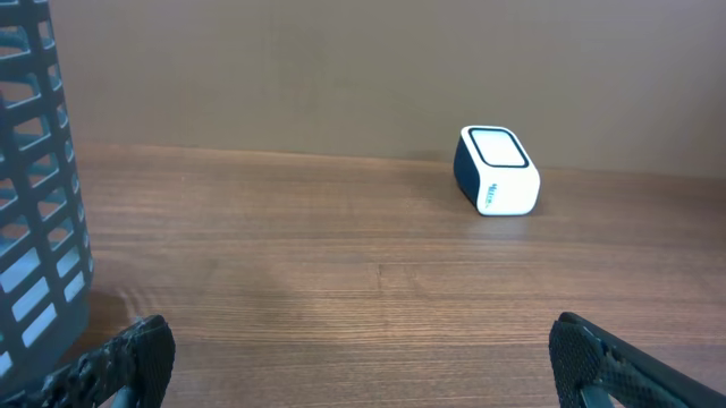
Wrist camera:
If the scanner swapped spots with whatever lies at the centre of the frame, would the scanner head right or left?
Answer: Left
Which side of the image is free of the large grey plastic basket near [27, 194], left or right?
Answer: Right
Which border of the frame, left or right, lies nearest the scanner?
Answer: Right
